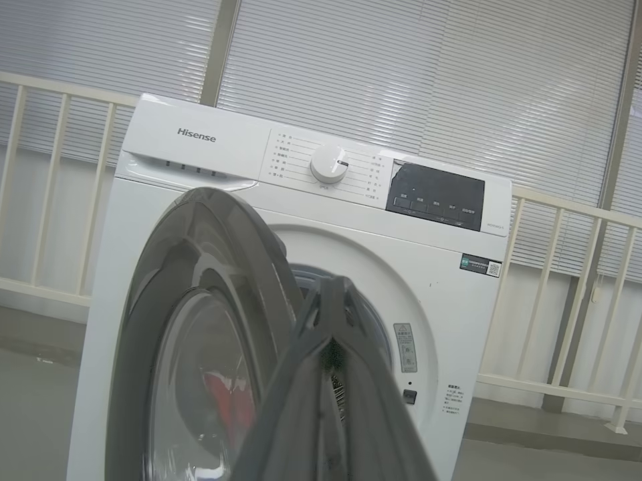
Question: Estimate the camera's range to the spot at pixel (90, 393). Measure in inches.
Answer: 18.5 inches, roughly.

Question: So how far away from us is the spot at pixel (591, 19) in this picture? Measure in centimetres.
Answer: 124.2 centimetres, roughly.

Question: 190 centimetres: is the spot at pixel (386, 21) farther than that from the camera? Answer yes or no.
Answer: no

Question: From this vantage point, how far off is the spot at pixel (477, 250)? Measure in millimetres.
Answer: About 477 millimetres from the camera.

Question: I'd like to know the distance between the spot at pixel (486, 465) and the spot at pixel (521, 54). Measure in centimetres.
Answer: I get 155.3 centimetres.

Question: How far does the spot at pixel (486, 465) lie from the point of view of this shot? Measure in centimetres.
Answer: It's roughly 108.1 centimetres from the lens.

